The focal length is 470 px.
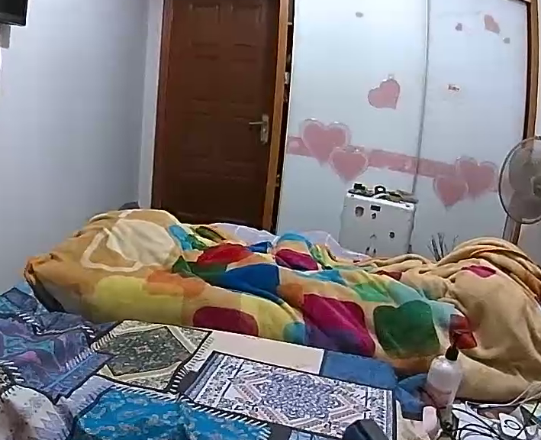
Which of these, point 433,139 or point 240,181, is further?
point 240,181

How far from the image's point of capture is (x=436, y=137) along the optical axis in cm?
256.4

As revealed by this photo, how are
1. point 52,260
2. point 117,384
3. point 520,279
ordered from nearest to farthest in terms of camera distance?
point 117,384
point 52,260
point 520,279

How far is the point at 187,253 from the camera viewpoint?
1.222 meters

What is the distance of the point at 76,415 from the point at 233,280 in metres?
0.567

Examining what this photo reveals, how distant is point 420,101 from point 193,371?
227.2cm

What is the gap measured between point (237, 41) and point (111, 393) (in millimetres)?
2918

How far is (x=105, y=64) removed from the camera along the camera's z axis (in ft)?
8.323

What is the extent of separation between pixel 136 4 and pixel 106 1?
472mm

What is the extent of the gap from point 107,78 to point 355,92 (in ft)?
4.701

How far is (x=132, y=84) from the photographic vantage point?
2986 mm

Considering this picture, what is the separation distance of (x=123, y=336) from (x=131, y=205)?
254.5 cm

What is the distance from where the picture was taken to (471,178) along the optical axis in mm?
2585

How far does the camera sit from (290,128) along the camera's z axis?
261.8cm

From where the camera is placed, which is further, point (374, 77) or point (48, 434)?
point (374, 77)

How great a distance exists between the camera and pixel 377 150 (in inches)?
102.23

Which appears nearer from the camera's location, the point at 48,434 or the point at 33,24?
the point at 48,434

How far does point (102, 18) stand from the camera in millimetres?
2411

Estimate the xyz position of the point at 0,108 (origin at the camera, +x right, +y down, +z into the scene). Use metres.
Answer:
(-1.034, -0.486, 1.605)

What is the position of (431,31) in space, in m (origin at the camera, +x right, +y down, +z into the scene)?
(0.976, -1.100, 2.471)

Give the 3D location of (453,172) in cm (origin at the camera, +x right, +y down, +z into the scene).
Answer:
(107.6, -30.3, 258.8)

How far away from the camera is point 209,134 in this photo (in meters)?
3.245

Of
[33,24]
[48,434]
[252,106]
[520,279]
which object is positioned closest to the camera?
[48,434]
